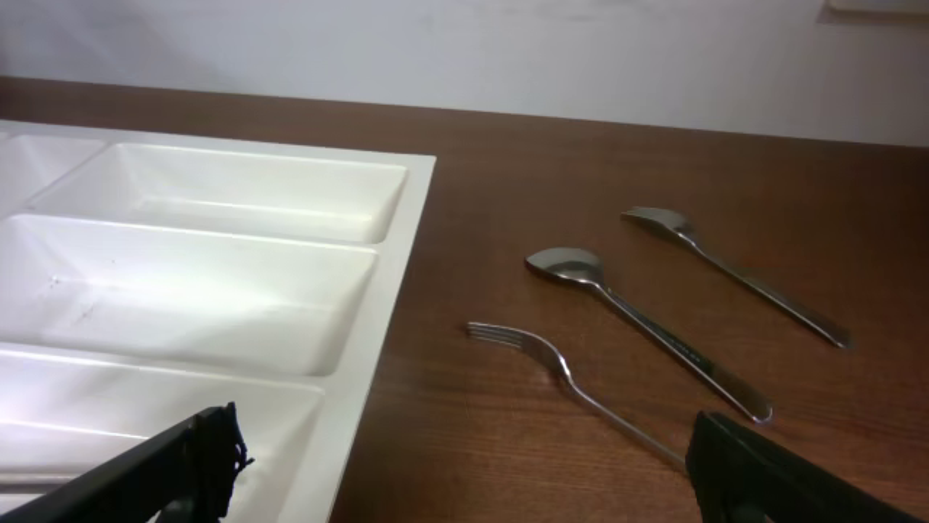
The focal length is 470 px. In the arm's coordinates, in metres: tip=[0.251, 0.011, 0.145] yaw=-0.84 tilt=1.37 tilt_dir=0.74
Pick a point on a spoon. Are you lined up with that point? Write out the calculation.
Spoon: at (572, 266)
Where the gripper would land if lowered vertically: below the picture
Error right in the picture ≈ 0.079 m
Error up in the picture ≈ 0.225 m
Picture right, in the arm's axes = (cos(yaw), sin(yaw)) = (cos(-0.84), sin(-0.84)) = (0.667, -0.745)
Picture up, in the arm's axes = (-sin(yaw), cos(yaw)) = (0.745, 0.667)
Move = error right × picture right + error up × picture up = 0.079 × (0.667, -0.745) + 0.225 × (0.745, 0.667) = (0.220, 0.091) m
Target = tip + move = (0.251, 0.011) + (0.220, 0.091) = (0.471, 0.102) m
Distance to move = √(0.220² + 0.091²) = 0.238 m
Lined up (within 0.02 m)? 0.238 ≥ 0.02, so no
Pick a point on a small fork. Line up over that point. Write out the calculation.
Small fork: at (511, 336)
Where the gripper would land if lowered vertically: below the picture
Error right in the picture ≈ 0.030 m
Error up in the picture ≈ 0.165 m
Picture right, in the arm's axes = (cos(yaw), sin(yaw)) = (cos(-0.84), sin(-0.84)) = (0.667, -0.745)
Picture up, in the arm's axes = (-sin(yaw), cos(yaw)) = (0.745, 0.667)
Move = error right × picture right + error up × picture up = 0.030 × (0.667, -0.745) + 0.165 × (0.745, 0.667) = (0.143, 0.088) m
Target = tip + move = (0.251, 0.011) + (0.143, 0.088) = (0.394, 0.099) m
Distance to move = √(0.143² + 0.088²) = 0.168 m
Lined up to begin with (within 0.02 m)? 0.168 ≥ 0.02, so no
